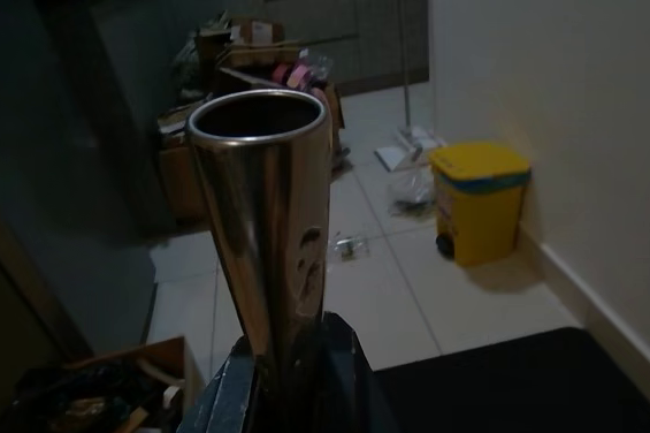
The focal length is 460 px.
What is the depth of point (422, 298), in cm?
121.6
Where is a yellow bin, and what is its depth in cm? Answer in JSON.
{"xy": [481, 177], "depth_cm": 112.2}
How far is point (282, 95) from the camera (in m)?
0.073
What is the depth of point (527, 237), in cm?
123.4
